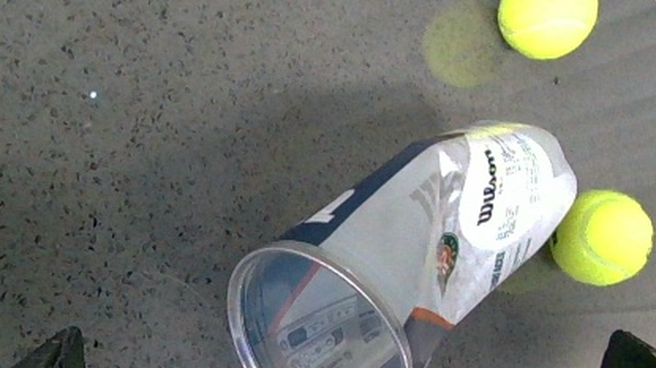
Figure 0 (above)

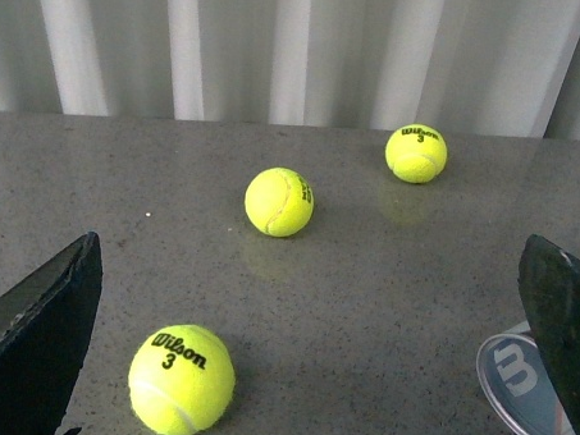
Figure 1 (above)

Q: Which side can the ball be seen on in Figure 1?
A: left
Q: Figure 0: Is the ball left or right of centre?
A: right
